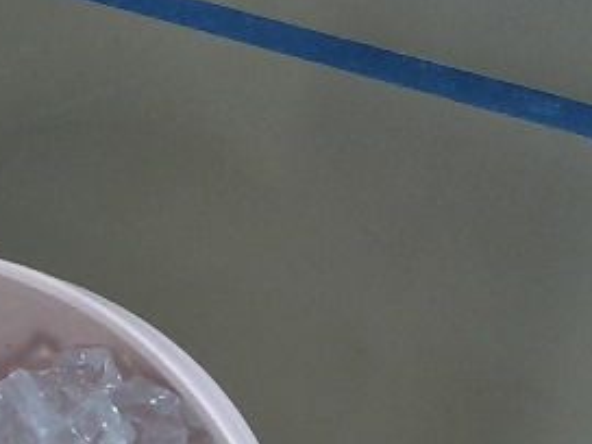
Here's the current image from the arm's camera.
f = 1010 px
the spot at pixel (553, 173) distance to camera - 12.3 inches
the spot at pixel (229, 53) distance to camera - 13.2 inches
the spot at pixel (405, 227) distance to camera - 12.7 inches
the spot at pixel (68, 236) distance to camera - 13.6 inches
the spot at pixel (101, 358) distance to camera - 12.4 inches
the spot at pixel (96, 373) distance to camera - 12.4 inches
